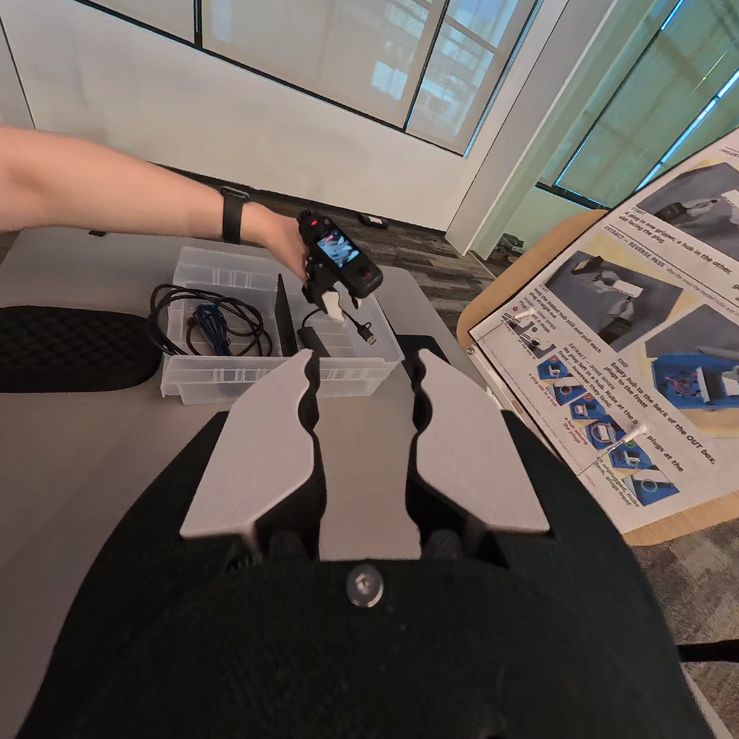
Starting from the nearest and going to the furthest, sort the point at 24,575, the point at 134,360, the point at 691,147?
the point at 24,575, the point at 134,360, the point at 691,147

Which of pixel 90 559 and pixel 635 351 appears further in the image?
pixel 635 351

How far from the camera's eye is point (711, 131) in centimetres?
385.6

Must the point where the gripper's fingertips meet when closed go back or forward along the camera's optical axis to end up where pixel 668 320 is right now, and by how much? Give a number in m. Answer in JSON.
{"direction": "forward", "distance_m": 0.164}

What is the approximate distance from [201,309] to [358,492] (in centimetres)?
36.0

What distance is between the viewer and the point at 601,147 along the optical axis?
351.3 cm

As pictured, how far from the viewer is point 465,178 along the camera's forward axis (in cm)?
312.8

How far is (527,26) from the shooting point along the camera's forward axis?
2395 millimetres

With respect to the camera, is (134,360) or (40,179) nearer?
(40,179)

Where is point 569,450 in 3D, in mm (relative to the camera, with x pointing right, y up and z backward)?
(219, -88, -339)

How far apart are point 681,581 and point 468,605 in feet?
6.962

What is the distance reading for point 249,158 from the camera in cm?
237.7

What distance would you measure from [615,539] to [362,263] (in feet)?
1.185

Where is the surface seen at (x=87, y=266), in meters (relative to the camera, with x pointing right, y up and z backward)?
(-0.438, 0.160, -0.482)

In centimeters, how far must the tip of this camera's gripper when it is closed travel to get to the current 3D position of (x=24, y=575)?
34.0

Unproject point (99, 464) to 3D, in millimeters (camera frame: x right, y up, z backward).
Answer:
(-275, -97, -316)

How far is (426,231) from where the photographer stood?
11.512 feet

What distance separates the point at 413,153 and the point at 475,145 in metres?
0.637

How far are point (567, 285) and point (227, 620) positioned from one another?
45.0 cm

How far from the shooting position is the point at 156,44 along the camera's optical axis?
1809mm

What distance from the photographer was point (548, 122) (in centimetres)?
271.3

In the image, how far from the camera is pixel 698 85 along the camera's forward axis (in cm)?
333.8

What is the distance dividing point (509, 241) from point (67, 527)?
169.17 inches

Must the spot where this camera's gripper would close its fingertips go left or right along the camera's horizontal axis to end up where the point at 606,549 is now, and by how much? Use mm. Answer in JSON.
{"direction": "right", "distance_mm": 46}

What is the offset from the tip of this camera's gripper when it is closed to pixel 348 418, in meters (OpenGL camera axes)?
(-0.031, -0.080, -0.316)

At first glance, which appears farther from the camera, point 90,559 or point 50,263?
point 50,263

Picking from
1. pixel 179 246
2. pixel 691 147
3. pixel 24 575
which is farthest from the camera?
pixel 691 147
